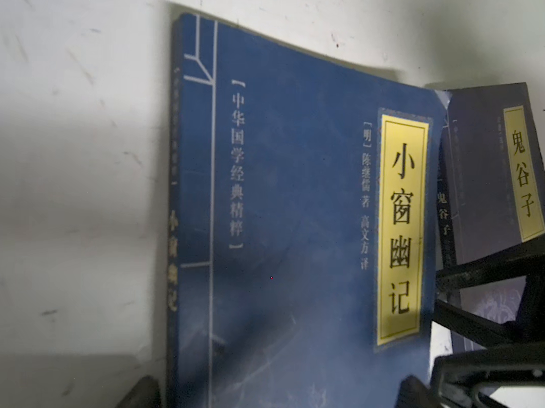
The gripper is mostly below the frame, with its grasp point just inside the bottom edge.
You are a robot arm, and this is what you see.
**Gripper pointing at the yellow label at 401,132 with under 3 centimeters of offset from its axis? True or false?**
False.

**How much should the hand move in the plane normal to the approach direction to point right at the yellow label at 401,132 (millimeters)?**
It's 58 millimeters to the right and 43 millimeters up in the gripper's frame.

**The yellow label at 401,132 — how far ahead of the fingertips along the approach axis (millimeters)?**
Around 87 millimeters to go.

